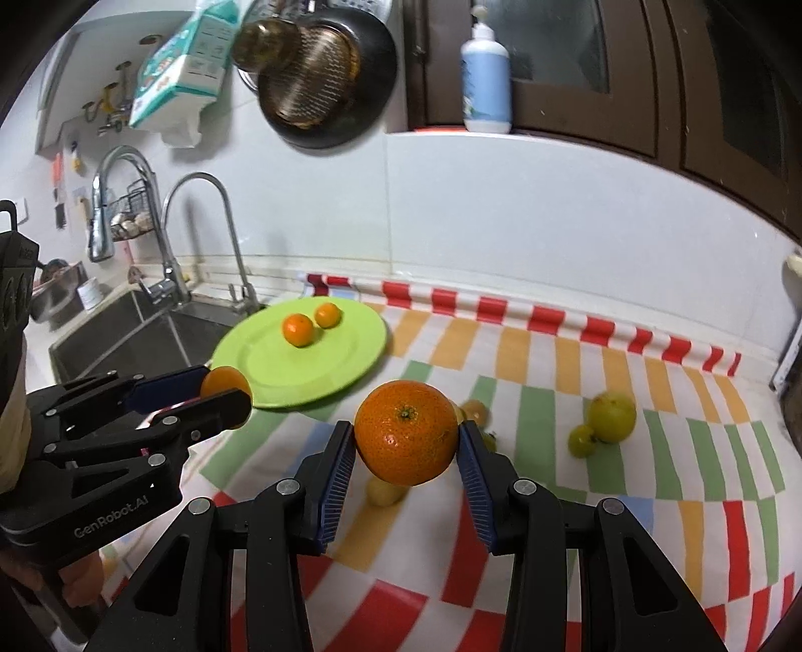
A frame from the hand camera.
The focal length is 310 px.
Prompt: If a robot told to pick up whichever of the small orange at (296, 327) or the yellow-green fruit at (611, 413) is on the left grabbed the wrong one, which did it grab?
Response: The yellow-green fruit.

Prompt: With the gripper at the image centre, which of its sides is less likely to bump the yellow-green fruit at (611, 413), right or left?
Response: Left.

